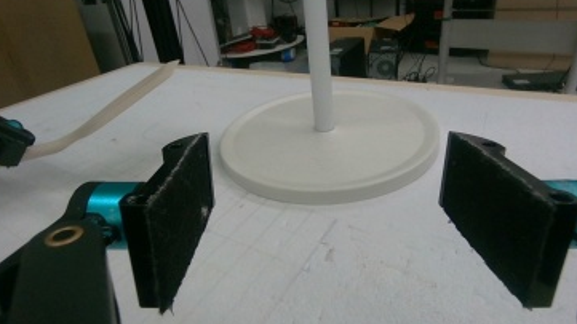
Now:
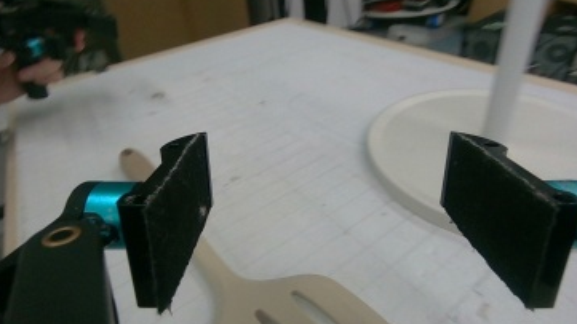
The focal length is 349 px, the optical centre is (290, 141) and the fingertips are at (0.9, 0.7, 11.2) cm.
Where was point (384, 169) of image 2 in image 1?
[237, 169]
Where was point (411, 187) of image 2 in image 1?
[265, 178]
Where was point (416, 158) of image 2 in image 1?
[266, 154]
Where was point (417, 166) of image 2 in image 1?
[270, 161]
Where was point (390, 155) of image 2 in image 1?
[243, 156]
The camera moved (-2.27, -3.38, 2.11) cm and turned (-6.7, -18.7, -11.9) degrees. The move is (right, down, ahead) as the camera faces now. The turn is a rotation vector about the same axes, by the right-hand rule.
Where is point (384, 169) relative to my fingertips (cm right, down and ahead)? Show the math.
Match in image 1: (237, 169)
Lens distortion: small
Without the rotation = (237, 169) rotated by (6.7, 18.7, 11.9) degrees = (351, 128)
Disparity in y = 128 − 169 = -41 px
Pixels from centre = 128 − 141 = -13 px
Depth = (focal length × move down − pixels from centre × move ahead) / disparity = (349 × (-3.38) − (-13) × 2.11) / (-41) = (-1179.62 − (-27.43)) / (-41) = -1152.19 / (-41) = 28.1 cm
Right of the camera = (x − centre x) × depth / focal length = (384 − 290) × 28.1 / 349 = 7.6 cm
Down from the camera = (y − centre y) × depth / focal length = (169 − 141) × 28.1 / 349 = 2.3 cm
Offset = (right, down, depth) − fingertips = (7.6, 2.3, 28.1) − (0.9, 0.7, 11.2) = (6.7, 1.6, 16.9) cm
Would closing now pinch that exact spot? no
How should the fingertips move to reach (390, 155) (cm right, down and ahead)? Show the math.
Match in image 1: (243, 156)
Lens distortion: small
Without the rotation = (243, 156) rotated by (6.7, 18.7, 11.9) degrees = (360, 117)
Disparity in y = 117 − 155 = -38 px
Pixels from centre = 117 − 141 = -24 px
Depth = (focal length × move down − pixels from centre × move ahead) / disparity = (349 × (-3.38) − (-24) × 2.11) / (-38) = (-1179.62 − (-50.64)) / (-38) = -1128.98 / (-38) = 29.7 cm
Right of the camera = (x − centre x) × depth / focal length = (390 − 290) × 29.7 / 349 = 8.5 cm
Down from the camera = (y − centre y) × depth / focal length = (155 − 141) × 29.7 / 349 = 1.2 cm
Offset = (right, down, depth) − fingertips = (8.5, 1.2, 29.7) − (0.9, 0.7, 11.2) = (7.6, 0.5, 18.5) cm
Would closing now pinch that exact spot? no
